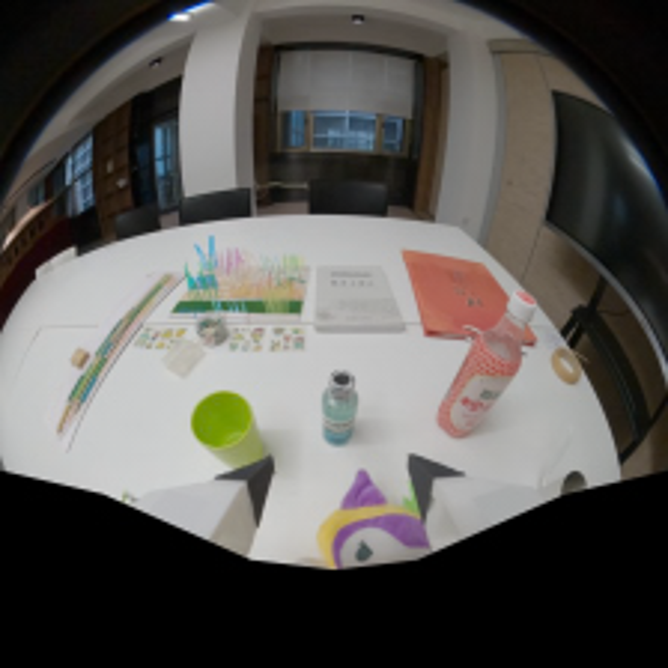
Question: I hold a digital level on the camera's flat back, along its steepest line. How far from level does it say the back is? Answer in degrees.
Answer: 48°

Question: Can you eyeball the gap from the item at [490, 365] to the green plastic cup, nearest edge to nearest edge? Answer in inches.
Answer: 9.0 in

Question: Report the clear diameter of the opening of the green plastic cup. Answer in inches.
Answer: 2.7 in

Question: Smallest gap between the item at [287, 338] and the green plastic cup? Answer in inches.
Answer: 6.3 in

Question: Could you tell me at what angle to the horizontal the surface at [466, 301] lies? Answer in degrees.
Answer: 1°

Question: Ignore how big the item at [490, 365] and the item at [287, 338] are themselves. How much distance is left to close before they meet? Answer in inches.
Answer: 9.7 in

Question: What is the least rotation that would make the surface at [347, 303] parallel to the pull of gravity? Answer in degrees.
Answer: 90°

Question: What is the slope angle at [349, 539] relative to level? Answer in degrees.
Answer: 21°

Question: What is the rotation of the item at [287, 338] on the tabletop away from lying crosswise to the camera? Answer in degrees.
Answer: 3°

